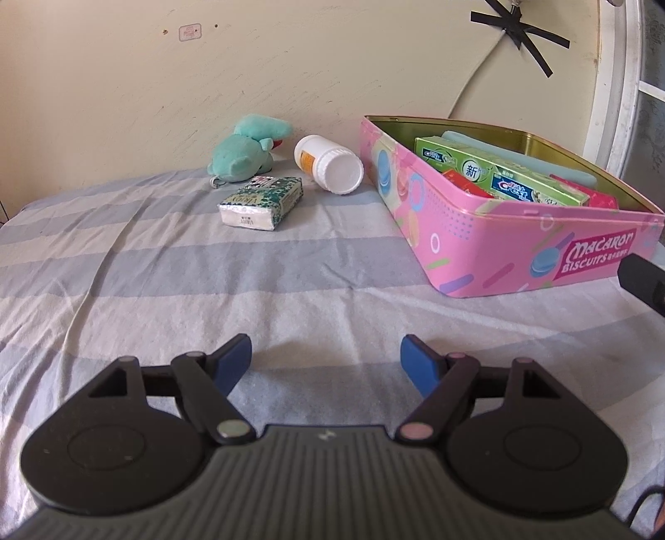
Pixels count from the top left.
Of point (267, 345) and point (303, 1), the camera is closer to point (267, 345).
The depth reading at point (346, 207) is 12 inches.
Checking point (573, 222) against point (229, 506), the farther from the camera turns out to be point (573, 222).
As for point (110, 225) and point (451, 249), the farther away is point (110, 225).
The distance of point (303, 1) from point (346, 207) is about 12 inches.
